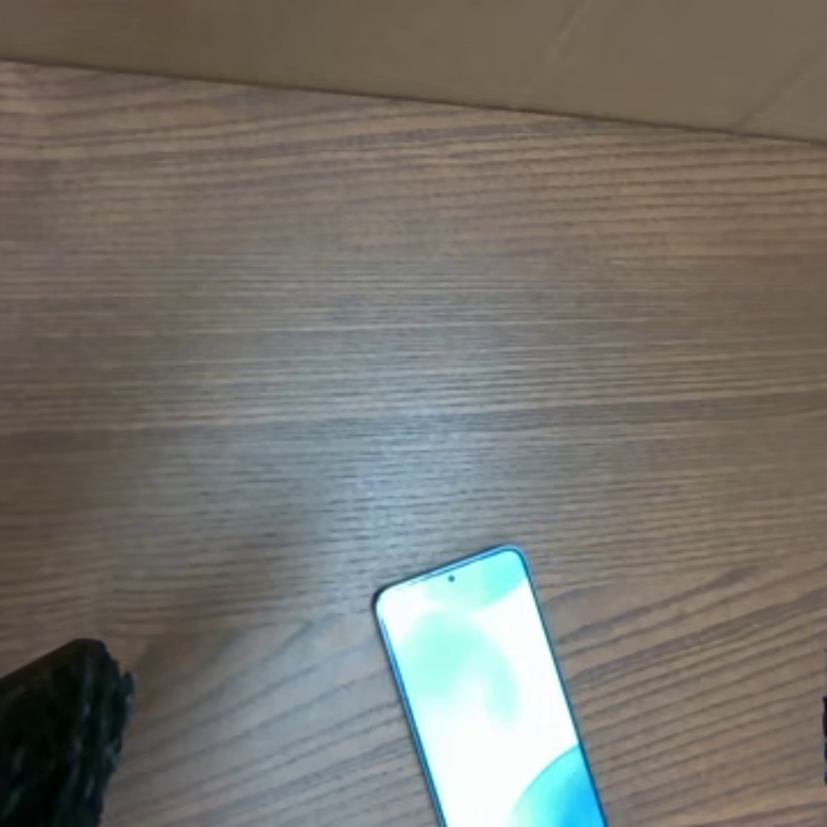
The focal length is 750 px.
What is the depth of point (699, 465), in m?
0.411
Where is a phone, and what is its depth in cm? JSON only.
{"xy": [462, 628], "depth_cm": 34.6}
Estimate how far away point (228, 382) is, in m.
0.337
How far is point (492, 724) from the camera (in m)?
0.346
